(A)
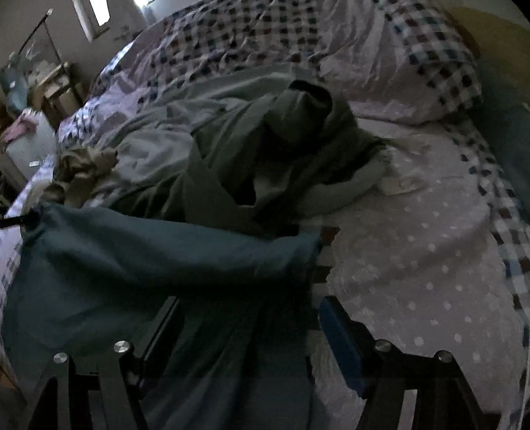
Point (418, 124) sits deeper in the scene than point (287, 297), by 195 mm.
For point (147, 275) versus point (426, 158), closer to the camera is point (147, 275).
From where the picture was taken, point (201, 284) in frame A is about 173 mm away.
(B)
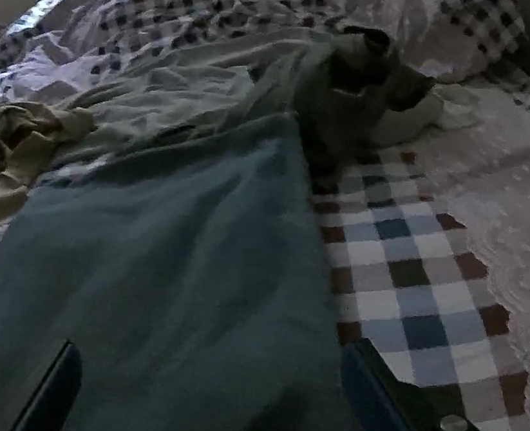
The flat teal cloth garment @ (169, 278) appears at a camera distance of 246 mm.
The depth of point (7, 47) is 898 mm.
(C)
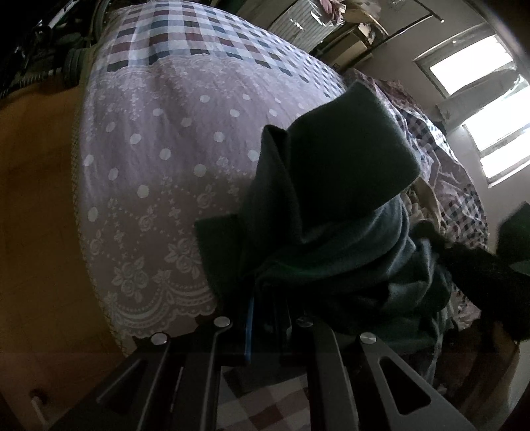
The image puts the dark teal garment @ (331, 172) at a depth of 82 mm.
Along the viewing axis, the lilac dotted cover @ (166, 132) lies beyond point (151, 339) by 60 mm.
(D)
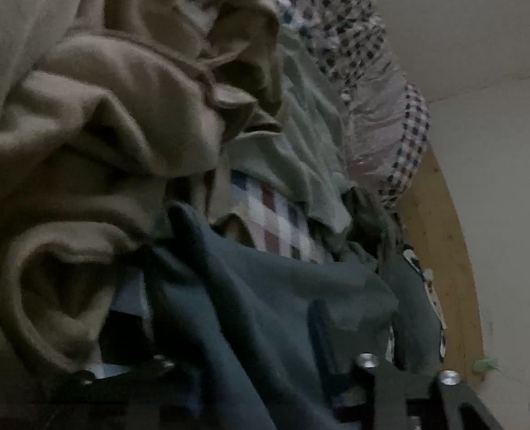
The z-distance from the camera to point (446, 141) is 1253 mm.
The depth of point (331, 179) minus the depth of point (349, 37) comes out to -222 mm.
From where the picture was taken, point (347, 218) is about 413 mm away.
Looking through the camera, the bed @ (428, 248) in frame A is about 203 mm away.
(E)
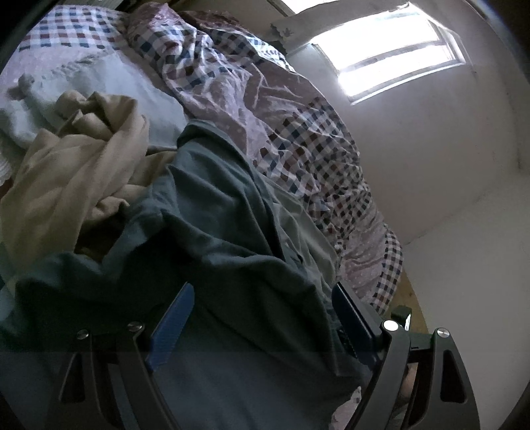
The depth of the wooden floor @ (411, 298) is 1012 mm.
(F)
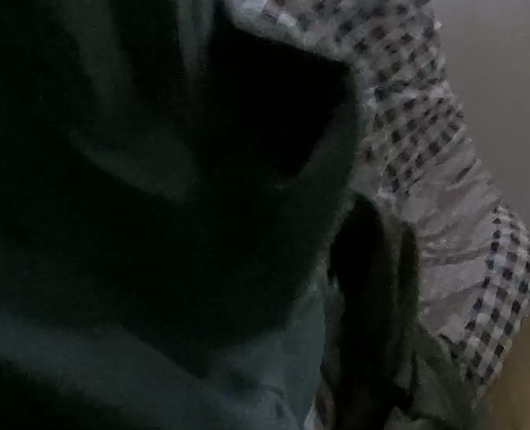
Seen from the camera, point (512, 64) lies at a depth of 1223 mm.
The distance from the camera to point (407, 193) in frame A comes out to 261 mm.
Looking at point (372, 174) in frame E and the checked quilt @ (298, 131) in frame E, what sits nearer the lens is the checked quilt @ (298, 131) in frame E.
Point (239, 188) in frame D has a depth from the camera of 230 mm.
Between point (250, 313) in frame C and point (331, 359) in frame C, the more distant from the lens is point (250, 313) in frame C.
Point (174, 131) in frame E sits 274 mm from the camera.
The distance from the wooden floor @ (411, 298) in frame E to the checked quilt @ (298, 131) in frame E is 1226 mm.
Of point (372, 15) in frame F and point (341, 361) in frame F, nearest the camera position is point (341, 361) in frame F.
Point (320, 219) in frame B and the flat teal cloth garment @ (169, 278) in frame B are 133 mm apart.
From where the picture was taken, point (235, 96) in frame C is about 154 mm away.
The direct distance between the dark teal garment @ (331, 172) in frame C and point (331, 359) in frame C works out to 74 mm.
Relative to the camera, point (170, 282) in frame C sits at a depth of 109 mm.
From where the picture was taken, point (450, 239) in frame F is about 918 mm away.
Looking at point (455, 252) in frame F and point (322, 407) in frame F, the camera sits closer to point (322, 407) in frame F.
